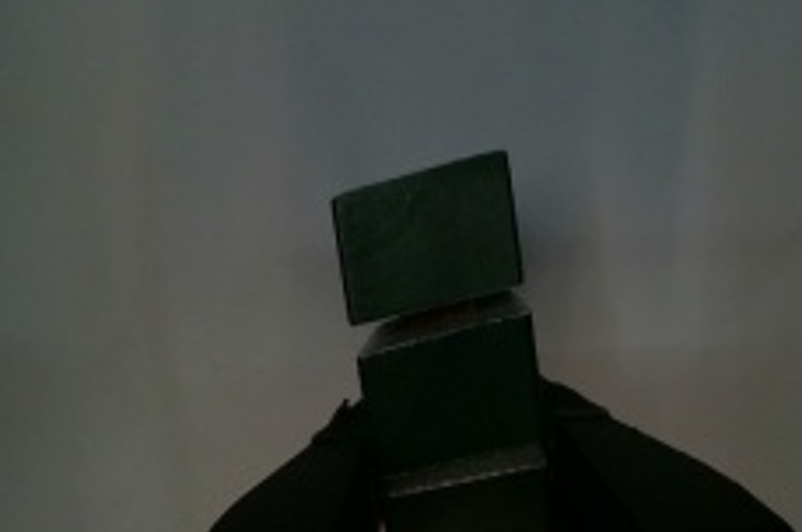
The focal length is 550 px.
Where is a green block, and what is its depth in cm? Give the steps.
Pixel: (436, 250)
Opposite edges: (342, 258), (516, 218)
Size in pixels = √((516 − 342)² + (258 − 218)²) = 179 px
True size ≈ 3.0 cm
Depth = focal length × true size / size in pixels = 550 × 3.0 / 179 = 9.2 cm
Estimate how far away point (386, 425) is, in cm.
9.8
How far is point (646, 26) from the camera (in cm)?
15.8
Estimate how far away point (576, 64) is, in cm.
16.1
